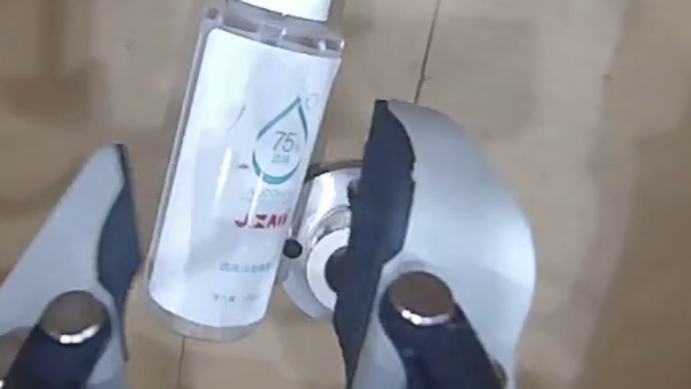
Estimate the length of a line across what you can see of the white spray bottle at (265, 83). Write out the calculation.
Physical size ~ 3.5 cm
Opposite edges: (194, 66), (326, 99)
Apparent size = sqrt((326 - 194)**2 + (99 - 66)**2) = 136 px
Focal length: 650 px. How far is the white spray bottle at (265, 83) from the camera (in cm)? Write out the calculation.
Depth = focal length * physical size / apparent size = 650 * 3.5 / 136 = 16.7 cm
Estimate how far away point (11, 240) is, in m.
0.230
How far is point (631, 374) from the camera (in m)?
0.212
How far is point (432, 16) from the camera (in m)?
0.188
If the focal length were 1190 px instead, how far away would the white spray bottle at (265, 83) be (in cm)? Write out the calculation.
Depth = focal length * physical size / apparent size = 1190 * 3.5 / 136 = 30.6 cm
